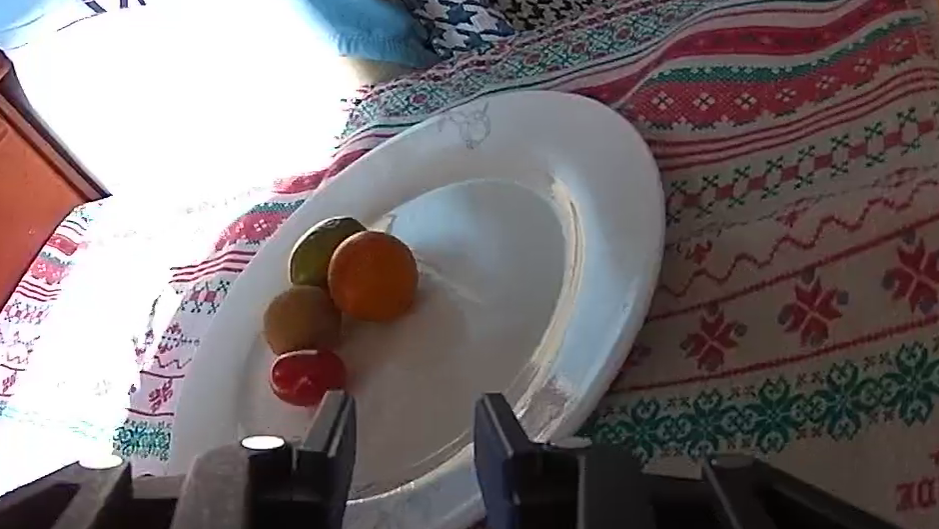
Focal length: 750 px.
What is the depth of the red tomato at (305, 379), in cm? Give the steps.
Actual span ≈ 2.6 cm
Edges: (271, 385), (347, 372)
Span in the image = √((347 − 271)² + (385 − 372)²) = 77 px
Distance from the camera = focal length × actual span ÷ span in the image = 750 × 2.6 ÷ 77 = 25.3 cm
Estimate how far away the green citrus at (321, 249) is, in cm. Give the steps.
Actual span ≈ 3.2 cm
Edges: (296, 286), (345, 217)
Span in the image = √((345 − 296)² + (286 − 217)²) = 85 px
Distance from the camera = focal length × actual span ÷ span in the image = 750 × 3.2 ÷ 85 = 28.2 cm
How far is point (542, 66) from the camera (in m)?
0.32
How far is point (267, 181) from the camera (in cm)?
40.6
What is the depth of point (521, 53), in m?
0.34
